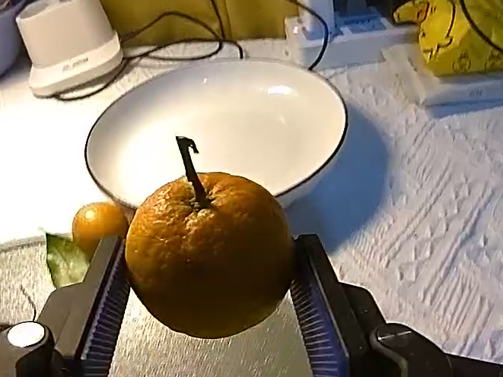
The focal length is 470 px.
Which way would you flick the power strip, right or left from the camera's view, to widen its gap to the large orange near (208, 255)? Right.
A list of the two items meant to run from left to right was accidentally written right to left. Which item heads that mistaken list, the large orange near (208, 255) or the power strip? The power strip.
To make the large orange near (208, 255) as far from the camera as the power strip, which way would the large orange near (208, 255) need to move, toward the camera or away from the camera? Away from the camera.
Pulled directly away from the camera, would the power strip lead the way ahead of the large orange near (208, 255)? Yes.
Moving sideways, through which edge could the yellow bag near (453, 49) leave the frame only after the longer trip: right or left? Left.
